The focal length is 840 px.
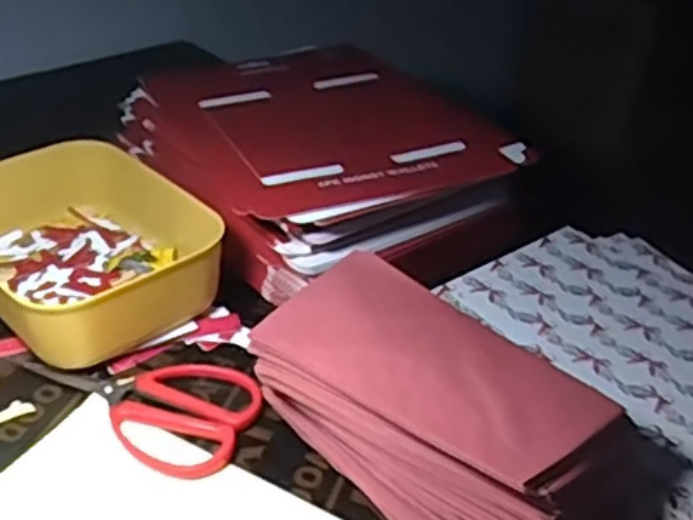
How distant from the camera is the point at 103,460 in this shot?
0.454 meters

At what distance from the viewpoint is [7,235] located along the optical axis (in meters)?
0.611

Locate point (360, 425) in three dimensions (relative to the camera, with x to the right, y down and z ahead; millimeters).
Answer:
(7, 81, 410)

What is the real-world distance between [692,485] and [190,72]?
0.495 m

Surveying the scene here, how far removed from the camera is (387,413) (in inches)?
15.63

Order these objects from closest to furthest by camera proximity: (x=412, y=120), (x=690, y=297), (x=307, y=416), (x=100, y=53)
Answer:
1. (x=307, y=416)
2. (x=690, y=297)
3. (x=412, y=120)
4. (x=100, y=53)

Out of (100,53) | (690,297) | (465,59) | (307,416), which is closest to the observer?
(307,416)

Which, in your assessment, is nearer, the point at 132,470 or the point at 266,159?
the point at 132,470

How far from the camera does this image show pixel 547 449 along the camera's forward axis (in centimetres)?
37.0

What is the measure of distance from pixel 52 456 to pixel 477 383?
9.16 inches

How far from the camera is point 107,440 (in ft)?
1.521

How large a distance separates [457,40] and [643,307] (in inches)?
12.32

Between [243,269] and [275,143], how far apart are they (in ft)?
0.320

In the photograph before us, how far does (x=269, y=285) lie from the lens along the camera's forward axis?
1.889ft

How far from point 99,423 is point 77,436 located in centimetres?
1.3

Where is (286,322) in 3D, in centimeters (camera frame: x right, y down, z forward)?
(-3.2, 3.3, 44.8)

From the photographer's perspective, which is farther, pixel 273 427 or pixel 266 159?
pixel 266 159

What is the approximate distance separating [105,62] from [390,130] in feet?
1.403

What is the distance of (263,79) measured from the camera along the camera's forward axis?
70.2 centimetres

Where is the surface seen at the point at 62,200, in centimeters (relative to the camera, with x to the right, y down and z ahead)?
(-21.2, -4.4, 62.1)

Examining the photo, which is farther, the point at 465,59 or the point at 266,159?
the point at 465,59

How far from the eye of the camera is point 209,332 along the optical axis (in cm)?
54.5

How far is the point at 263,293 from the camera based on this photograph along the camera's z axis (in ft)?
1.908
